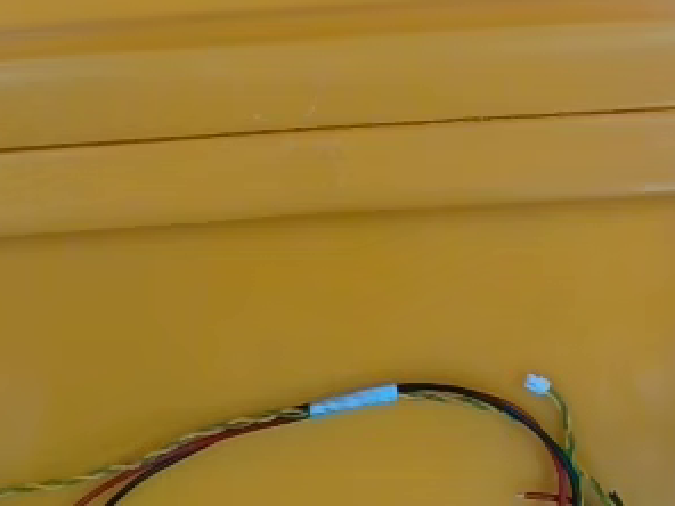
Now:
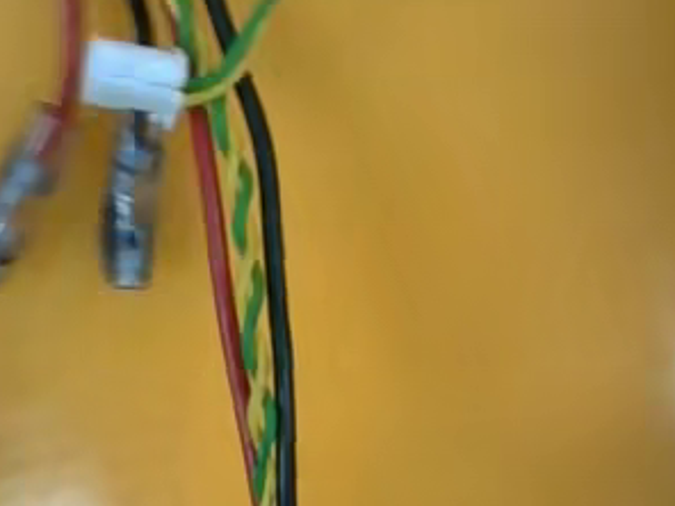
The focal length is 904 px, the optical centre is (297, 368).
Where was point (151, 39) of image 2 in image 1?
out of view
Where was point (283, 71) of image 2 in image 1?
out of view
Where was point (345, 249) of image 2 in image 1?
out of view
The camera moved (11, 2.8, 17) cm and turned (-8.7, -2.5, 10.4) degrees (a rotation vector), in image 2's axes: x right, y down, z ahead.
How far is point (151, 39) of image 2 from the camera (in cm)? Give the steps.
In image 1: out of view, so can't triangulate
Depth ≈ 9.1 cm
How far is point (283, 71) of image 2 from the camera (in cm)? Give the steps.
In image 1: out of view, so can't triangulate
Depth ≈ 9.5 cm
